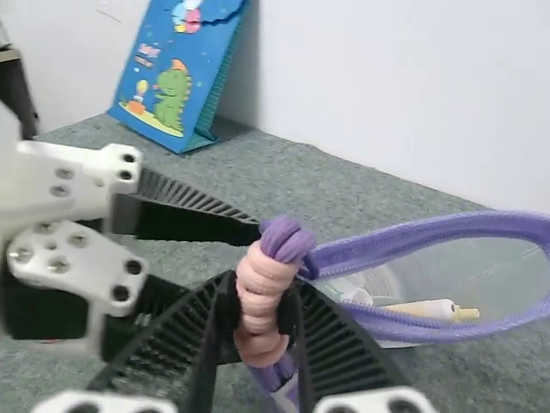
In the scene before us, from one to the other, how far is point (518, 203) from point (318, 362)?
1.578 ft

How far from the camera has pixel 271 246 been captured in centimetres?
11.6

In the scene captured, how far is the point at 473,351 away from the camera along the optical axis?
0.321m

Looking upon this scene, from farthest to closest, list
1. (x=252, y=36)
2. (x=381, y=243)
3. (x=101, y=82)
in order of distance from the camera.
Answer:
1. (x=101, y=82)
2. (x=252, y=36)
3. (x=381, y=243)

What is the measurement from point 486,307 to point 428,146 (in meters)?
0.229

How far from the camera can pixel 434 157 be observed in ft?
1.676

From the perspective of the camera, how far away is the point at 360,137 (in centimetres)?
55.7

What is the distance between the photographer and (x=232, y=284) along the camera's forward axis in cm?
12.3

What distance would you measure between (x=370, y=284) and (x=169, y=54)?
17.86 inches

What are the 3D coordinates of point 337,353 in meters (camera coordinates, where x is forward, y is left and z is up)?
(0.093, -0.013, -0.035)

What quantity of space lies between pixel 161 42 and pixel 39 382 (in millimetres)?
492

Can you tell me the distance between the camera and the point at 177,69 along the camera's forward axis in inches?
22.95

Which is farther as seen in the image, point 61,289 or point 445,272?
point 445,272

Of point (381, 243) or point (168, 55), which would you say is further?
point (168, 55)

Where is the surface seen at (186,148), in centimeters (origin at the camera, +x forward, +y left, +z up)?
(56.7, 14.3, 8.6)

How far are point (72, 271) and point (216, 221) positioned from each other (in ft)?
0.196

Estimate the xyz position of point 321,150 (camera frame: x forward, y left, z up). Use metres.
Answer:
(0.599, -0.059, 0.088)

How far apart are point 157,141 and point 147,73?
0.375ft

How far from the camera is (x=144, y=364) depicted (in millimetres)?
85

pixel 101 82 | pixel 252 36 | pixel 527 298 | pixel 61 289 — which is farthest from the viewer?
pixel 101 82

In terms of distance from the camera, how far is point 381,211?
18.33 inches

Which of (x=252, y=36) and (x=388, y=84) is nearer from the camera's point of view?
(x=388, y=84)

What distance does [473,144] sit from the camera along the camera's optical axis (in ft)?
1.564
